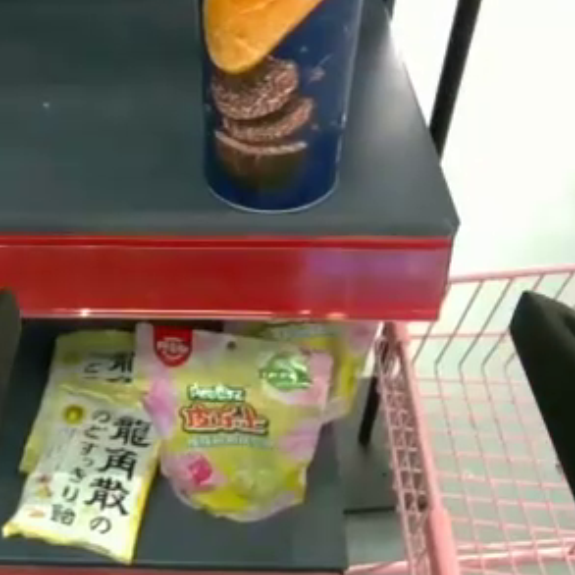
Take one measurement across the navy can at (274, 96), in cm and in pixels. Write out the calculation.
True size ≈ 5.9 cm
Endpoints: (205, 96), (348, 96)
Size in the image = 348 - 205 = 143 px
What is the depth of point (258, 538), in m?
0.625
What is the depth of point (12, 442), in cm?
70.3
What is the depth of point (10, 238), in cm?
29.6
